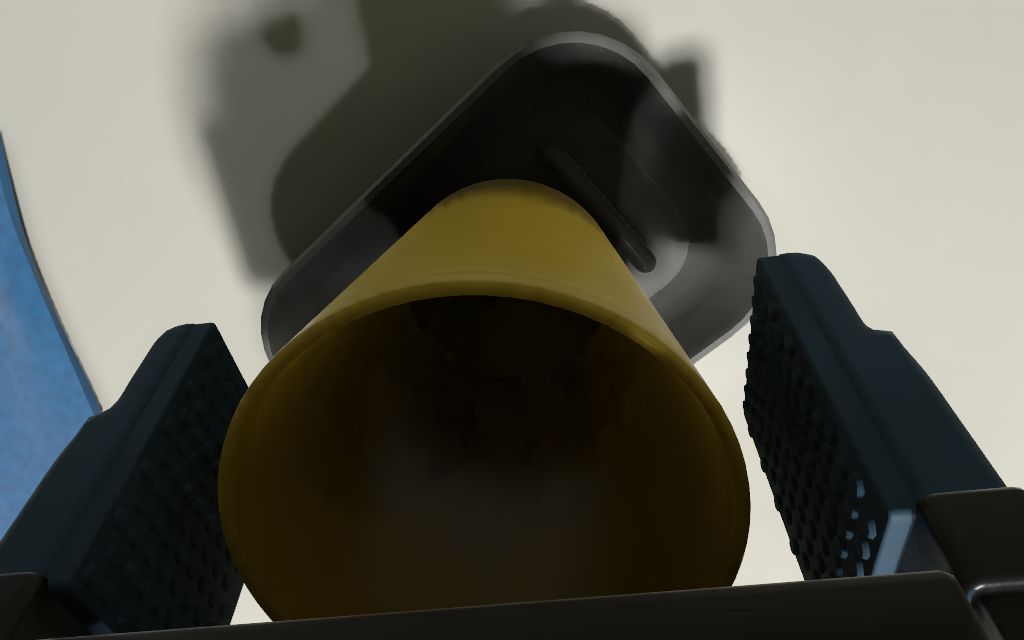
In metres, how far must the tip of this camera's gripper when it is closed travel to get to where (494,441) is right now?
0.043

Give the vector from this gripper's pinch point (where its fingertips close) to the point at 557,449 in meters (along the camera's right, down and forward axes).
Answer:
(0.014, 0.021, 0.031)

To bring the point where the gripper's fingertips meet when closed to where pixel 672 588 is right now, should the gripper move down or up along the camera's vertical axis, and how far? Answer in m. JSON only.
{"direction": "down", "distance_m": 0.033}

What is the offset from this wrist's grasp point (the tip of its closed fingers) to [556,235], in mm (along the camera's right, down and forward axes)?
(11, -23, -16)

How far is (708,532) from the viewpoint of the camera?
0.343ft

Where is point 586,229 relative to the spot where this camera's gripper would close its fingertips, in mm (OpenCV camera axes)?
(18, -27, 6)

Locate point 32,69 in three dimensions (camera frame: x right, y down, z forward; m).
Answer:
(-0.125, -0.065, 0.179)

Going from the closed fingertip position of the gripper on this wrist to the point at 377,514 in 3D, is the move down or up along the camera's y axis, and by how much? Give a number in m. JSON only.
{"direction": "down", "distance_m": 0.029}

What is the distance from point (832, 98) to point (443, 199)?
102mm

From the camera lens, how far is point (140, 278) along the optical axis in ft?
0.661

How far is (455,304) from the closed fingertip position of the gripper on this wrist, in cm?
5.9

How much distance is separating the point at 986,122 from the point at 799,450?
0.129m

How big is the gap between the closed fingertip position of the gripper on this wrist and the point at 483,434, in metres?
0.045

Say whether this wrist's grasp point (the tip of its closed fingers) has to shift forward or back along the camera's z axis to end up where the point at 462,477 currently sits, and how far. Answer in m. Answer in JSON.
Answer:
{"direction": "forward", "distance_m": 0.025}

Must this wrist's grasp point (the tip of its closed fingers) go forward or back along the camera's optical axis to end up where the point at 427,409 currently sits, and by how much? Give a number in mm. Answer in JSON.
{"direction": "forward", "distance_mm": 39}

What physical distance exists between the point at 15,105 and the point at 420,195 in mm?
111

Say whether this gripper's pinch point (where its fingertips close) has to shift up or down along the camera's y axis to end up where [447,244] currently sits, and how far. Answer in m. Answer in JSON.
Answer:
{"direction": "up", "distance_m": 0.021}

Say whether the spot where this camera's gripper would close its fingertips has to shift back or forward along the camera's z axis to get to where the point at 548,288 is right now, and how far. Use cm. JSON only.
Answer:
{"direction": "back", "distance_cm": 4.9}

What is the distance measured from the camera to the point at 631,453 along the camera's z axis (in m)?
0.141

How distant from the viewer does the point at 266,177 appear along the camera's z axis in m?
0.188
